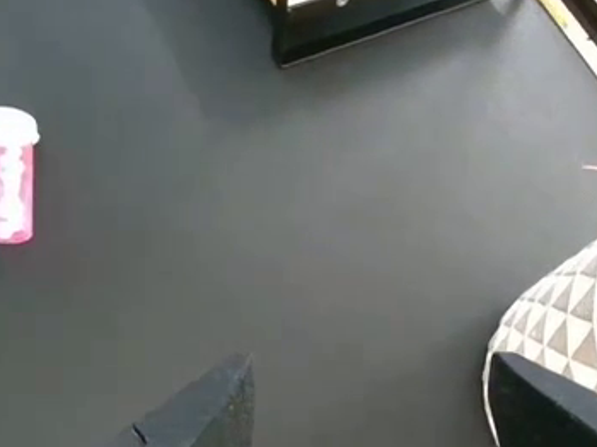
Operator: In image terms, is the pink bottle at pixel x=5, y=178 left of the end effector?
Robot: yes
